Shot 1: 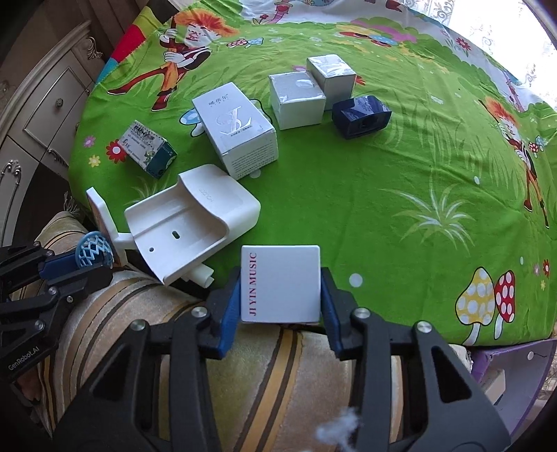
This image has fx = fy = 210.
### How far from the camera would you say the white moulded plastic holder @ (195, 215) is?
about 13.9 centimeters

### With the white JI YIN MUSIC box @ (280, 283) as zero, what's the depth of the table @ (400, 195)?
about 5.6 centimeters

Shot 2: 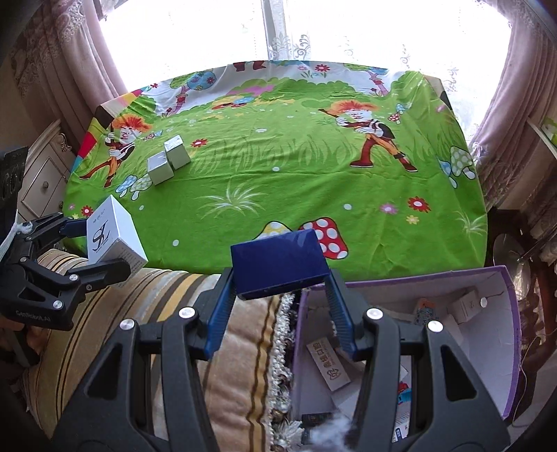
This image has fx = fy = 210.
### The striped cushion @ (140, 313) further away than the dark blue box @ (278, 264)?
yes

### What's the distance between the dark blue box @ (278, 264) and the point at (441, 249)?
about 22.8 centimeters

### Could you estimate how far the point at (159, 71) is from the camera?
about 58.6 centimeters

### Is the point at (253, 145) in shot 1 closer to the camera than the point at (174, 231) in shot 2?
yes

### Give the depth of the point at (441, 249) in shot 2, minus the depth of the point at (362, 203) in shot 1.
5.3 centimeters

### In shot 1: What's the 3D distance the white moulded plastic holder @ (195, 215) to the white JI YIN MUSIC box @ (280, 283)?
about 7.7 centimeters

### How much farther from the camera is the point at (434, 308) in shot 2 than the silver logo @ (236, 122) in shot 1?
10.5 centimeters

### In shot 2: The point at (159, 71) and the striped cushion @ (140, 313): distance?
about 85.4 centimeters

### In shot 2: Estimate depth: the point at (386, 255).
about 21.9 centimeters

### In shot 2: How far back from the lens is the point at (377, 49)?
about 49.0 centimeters

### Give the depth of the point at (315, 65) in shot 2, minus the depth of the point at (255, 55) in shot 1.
29.2 centimeters

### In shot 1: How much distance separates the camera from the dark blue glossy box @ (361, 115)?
about 15.8 centimeters

